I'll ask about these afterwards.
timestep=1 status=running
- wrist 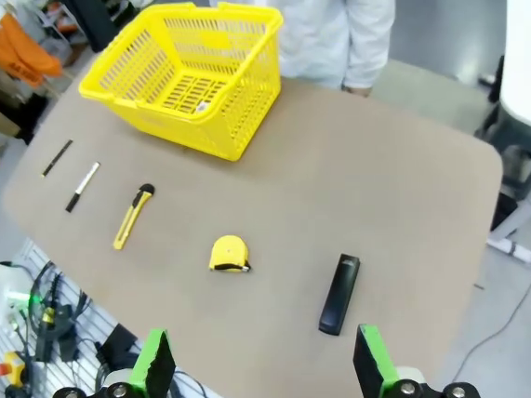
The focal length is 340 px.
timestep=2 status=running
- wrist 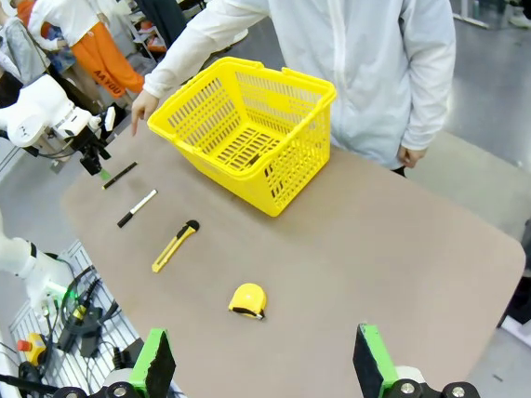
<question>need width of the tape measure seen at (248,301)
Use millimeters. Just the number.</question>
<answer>62</answer>
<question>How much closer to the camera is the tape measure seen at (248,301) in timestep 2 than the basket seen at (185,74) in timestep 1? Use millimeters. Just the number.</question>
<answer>154</answer>
